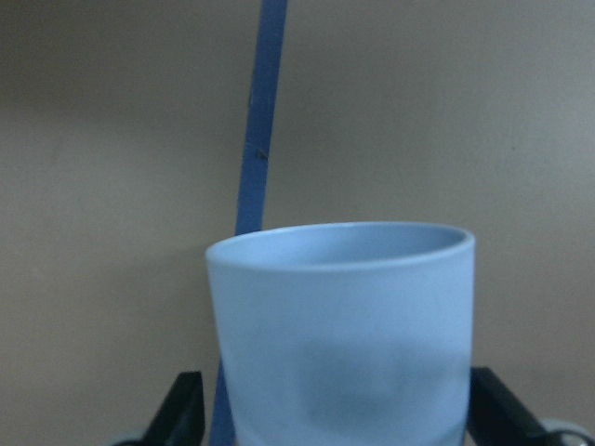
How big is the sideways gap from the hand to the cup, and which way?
right by 0.2 cm

